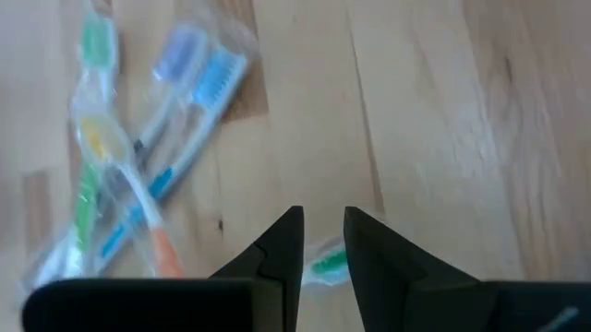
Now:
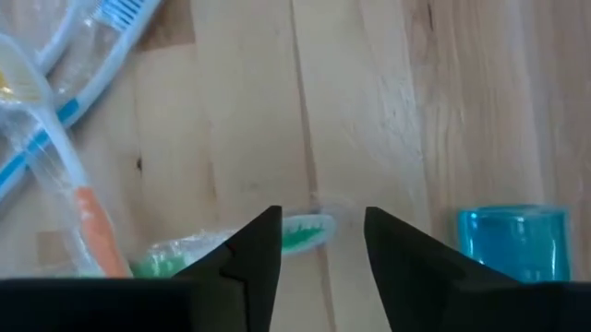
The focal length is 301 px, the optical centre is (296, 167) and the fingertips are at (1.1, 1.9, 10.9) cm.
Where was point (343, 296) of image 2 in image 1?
out of view
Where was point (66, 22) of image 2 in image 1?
[164, 106]
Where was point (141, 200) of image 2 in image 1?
[222, 256]
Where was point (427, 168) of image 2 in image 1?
[517, 227]
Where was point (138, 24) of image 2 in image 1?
[221, 102]
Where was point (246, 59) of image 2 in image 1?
[316, 124]
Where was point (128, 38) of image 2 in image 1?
[213, 114]
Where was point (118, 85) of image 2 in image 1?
[204, 155]
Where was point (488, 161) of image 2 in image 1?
out of view
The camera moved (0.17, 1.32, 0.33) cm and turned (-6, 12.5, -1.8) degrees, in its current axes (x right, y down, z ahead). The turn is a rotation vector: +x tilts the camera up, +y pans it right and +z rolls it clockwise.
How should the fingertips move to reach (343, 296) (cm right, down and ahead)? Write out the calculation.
In image 1: out of view, so can't triangulate
Depth ≈ 12.5 cm
Right of the camera = (x − centre x) × depth ÷ focal length = (343 − 296) × 12.5 ÷ 301 = 2.0 cm
Down from the camera = (y − centre y) × depth ÷ focal length = (296 − 167) × 12.5 ÷ 301 = 5.4 cm
From the fingertips = (right, down, depth) − fingertips = (2.0, 5.4, 12.5) − (1.1, 1.9, 10.9) = (0.9, 3.5, 1.6) cm
Between the fingers? no
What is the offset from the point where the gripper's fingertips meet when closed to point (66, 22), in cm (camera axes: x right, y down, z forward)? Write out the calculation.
In image 1: (164, 106)
Lens distortion: small
Without the rotation = (164, 106) rotated by (6, -12.5, 1.8) degrees = (73, 55)
Disparity in y = 55 − 22 = 33 px
Pixels from centre = 55 − 167 = -112 px
Depth = (focal length × move down − pixels from centre × move ahead) ÷ disparity = (301 × 1.32 − (-112) × 0.33) ÷ 33 = (397.32 − (-36.96)) ÷ 33 = 434.28 ÷ 33 = 13.2 cm
Right of the camera = (x − centre x) × depth ÷ focal length = (66 − 296) × 13.2 ÷ 301 = -10.1 cm
Down from the camera = (y − centre y) × depth ÷ focal length = (22 − 167) × 13.2 ÷ 301 = -6.4 cm
From the fingertips = (right, down, depth) − fingertips = (-10.1, -6.4, 13.2) − (1.1, 1.9, 10.9) = (-11.2, -8.3, 2.3) cm
Between the fingers? no
